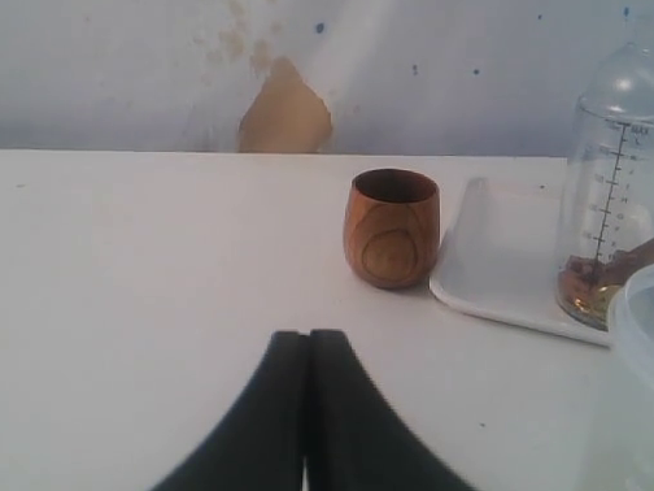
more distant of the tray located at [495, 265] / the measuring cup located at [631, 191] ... The tray
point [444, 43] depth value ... 59.9 centimeters
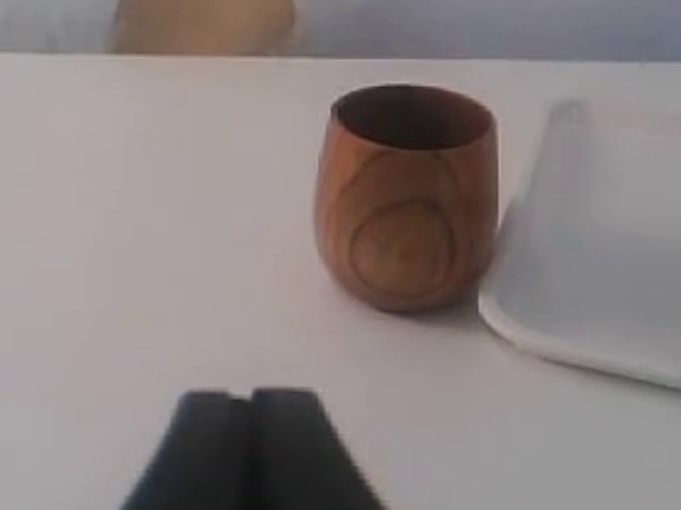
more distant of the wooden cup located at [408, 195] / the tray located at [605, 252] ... The tray
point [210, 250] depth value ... 45.9 centimeters
